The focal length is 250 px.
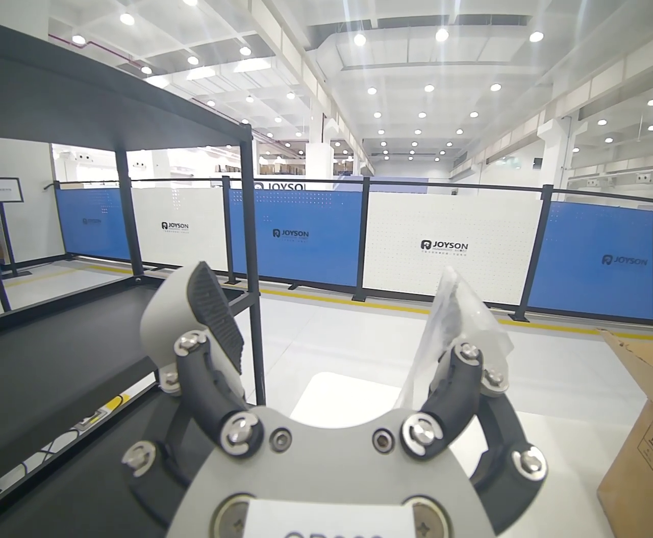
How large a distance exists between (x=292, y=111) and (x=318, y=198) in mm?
3962

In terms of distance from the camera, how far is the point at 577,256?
1.914m

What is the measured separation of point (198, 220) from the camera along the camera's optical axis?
8.724ft

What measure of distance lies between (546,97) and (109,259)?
6988mm

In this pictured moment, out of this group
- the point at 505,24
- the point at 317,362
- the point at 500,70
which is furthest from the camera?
the point at 500,70

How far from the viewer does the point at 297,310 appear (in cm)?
221.9

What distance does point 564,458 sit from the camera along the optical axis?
0.324 metres

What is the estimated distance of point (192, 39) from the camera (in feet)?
9.906

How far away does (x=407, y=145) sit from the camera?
5.504 m

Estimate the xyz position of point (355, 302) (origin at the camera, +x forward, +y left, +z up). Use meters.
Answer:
(2.440, -0.227, -0.336)

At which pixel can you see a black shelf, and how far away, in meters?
(77, 326), 0.383 meters

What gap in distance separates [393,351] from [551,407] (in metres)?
0.870

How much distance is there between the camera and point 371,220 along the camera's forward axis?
89.02 inches

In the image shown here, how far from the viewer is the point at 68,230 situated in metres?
2.928

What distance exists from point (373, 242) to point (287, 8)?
309.2 cm

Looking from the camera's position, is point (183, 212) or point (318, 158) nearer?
point (183, 212)

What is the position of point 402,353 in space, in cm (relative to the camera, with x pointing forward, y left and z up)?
(162.3, -46.4, -56.7)

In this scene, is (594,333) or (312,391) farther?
(594,333)
